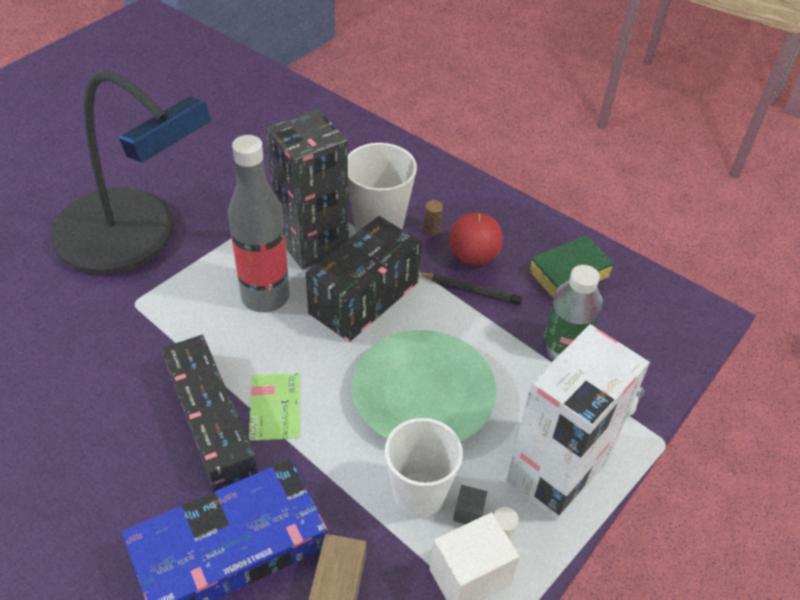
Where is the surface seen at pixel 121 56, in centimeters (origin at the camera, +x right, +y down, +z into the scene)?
(-44.3, -38.7, 138.3)

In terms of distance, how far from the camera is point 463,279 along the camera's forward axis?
1091 millimetres

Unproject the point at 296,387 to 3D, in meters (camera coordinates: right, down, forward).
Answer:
(-0.116, 0.098, 0.972)

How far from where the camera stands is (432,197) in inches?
46.85

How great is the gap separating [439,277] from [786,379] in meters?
1.14

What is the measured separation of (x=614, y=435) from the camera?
863 millimetres

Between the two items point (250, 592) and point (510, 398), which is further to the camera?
point (510, 398)

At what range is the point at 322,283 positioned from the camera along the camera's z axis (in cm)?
97.8

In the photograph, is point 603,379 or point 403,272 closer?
point 603,379

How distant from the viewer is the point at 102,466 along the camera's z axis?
0.90m

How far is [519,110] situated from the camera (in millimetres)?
2480

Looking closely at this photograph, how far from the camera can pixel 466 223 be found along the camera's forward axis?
42.23 inches

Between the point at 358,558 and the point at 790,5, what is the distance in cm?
179.6

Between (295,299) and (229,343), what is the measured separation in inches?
3.93

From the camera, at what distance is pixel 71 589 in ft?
2.67

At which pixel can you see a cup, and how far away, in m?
(380, 174), 1.129 m

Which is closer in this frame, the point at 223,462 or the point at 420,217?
the point at 223,462

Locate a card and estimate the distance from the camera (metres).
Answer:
(275, 407), 0.953 metres

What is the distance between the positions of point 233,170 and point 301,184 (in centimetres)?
25.8
